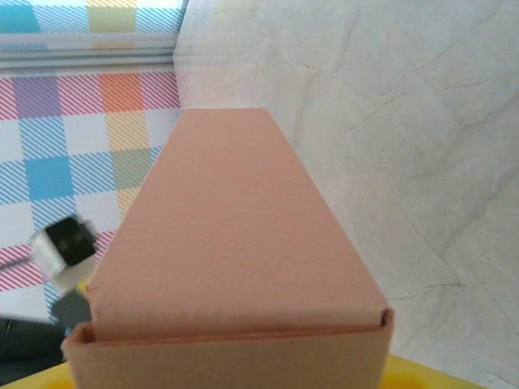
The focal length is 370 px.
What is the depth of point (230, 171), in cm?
9.3
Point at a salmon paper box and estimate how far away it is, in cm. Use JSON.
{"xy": [240, 326], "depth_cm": 4.8}
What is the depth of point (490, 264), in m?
0.173
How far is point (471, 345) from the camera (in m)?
0.190
